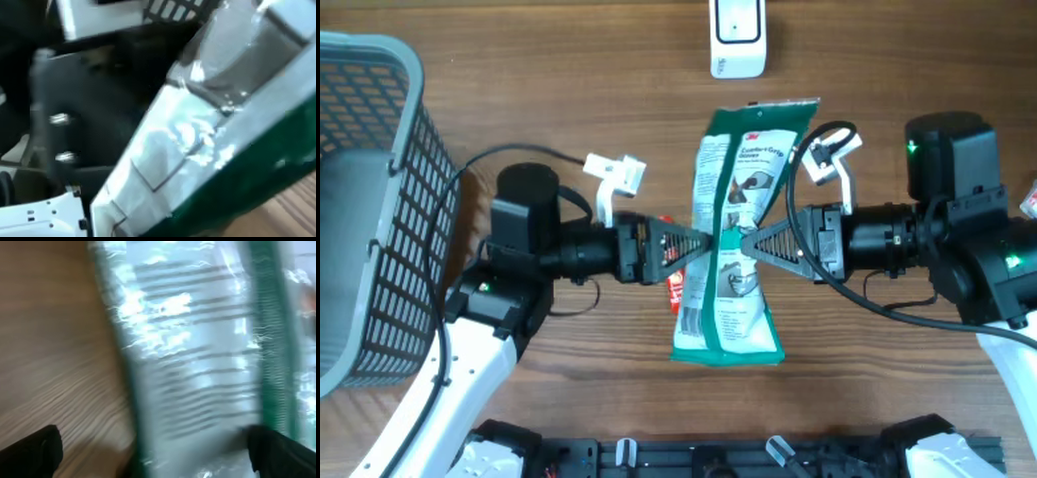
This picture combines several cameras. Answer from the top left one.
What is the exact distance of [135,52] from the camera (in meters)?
0.197

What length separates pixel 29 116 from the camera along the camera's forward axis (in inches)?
10.02

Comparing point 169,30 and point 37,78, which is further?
point 169,30

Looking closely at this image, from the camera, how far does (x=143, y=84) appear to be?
198 mm

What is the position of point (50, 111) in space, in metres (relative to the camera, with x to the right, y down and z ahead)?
(-0.051, -0.004, 0.160)

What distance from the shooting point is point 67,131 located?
162mm

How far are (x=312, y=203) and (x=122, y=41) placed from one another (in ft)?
0.996

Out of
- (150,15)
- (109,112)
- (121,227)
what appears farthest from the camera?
(150,15)

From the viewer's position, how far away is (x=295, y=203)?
1.342 feet

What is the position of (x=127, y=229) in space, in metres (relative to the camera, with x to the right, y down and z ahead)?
(-0.009, 0.032, 0.097)

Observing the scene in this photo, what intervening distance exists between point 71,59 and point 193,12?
1.390ft

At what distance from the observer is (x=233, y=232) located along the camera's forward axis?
463mm

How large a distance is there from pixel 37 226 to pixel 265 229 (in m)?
0.274

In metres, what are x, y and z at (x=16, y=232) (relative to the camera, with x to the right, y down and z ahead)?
(-0.169, 0.136, 0.390)

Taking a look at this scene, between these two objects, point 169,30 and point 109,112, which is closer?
point 109,112

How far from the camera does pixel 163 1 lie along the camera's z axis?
20.04 inches

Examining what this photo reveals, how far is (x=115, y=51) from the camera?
193mm

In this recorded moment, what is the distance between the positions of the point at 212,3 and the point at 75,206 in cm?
36.9

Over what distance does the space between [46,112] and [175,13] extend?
0.408 m

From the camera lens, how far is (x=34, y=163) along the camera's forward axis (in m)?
2.646

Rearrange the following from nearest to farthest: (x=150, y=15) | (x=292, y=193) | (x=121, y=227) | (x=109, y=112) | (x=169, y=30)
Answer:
1. (x=121, y=227)
2. (x=109, y=112)
3. (x=169, y=30)
4. (x=292, y=193)
5. (x=150, y=15)

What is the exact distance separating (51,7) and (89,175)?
0.438 ft
